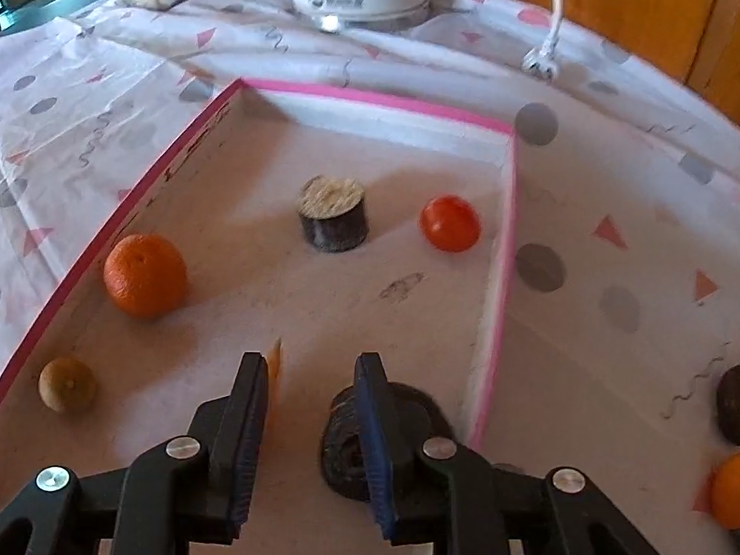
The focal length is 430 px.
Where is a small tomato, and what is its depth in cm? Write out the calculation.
Location: (450, 221)
Edges: (429, 201), (472, 248)
Apparent size = sqrt((472 - 429)^2 + (248 - 201)^2) = 64 px
Real size: about 3.1 cm
Depth = focal length * real size / apparent size = 430 * 3.1 / 64 = 20.8 cm
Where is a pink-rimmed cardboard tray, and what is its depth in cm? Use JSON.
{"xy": [503, 266], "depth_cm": 17.4}
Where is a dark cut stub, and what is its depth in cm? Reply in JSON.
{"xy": [334, 214], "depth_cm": 20.1}
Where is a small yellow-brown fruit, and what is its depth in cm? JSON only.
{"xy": [68, 383], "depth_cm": 15.9}
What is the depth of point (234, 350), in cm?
18.9
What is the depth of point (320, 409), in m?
0.170
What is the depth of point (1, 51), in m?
0.484
